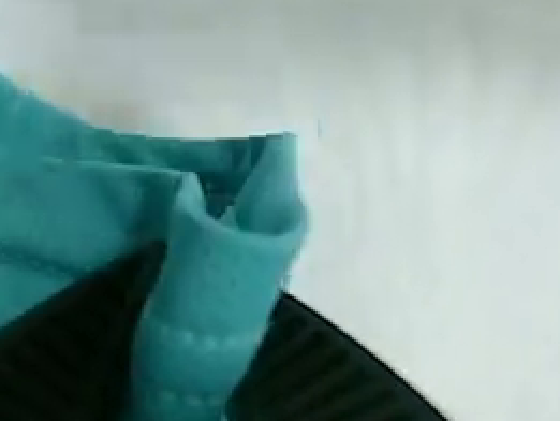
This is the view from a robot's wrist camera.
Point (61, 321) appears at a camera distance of 116 mm.
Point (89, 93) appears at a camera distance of 172 mm.
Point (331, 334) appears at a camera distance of 116 mm.
